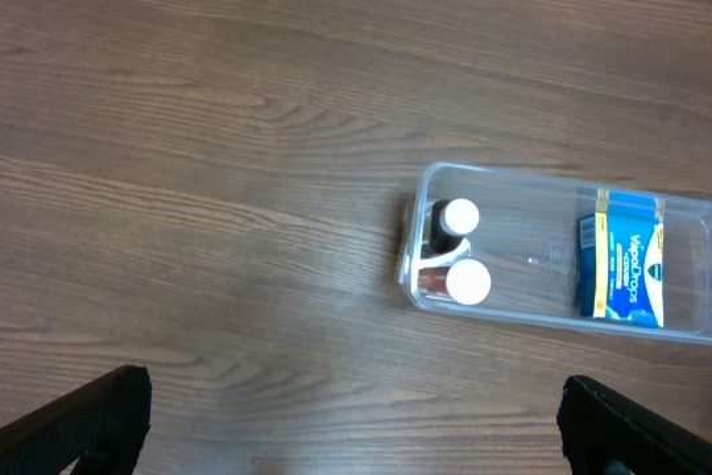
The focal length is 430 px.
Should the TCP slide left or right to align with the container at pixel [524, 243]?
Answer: right
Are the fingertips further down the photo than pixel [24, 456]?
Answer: no
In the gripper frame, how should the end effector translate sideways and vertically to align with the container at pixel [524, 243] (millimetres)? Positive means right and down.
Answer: 193, 146
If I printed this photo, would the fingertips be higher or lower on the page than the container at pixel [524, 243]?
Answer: lower
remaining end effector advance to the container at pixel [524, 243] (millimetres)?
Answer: 362
